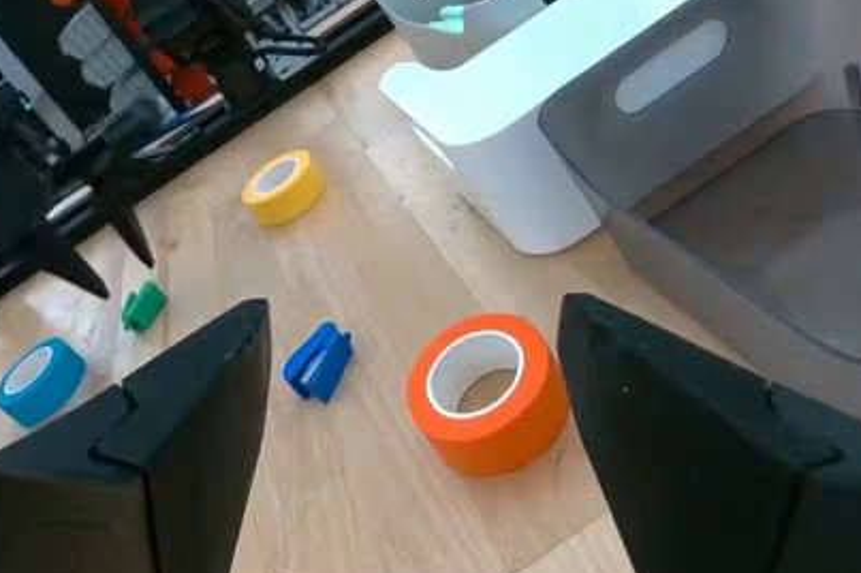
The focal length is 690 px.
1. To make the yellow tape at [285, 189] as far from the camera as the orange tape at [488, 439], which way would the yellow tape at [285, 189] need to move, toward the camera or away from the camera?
toward the camera
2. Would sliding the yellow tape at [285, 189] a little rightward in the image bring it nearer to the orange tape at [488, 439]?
yes
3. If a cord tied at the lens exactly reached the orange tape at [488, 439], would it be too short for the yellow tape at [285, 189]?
yes
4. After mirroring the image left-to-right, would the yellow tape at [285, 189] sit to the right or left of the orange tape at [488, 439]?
right
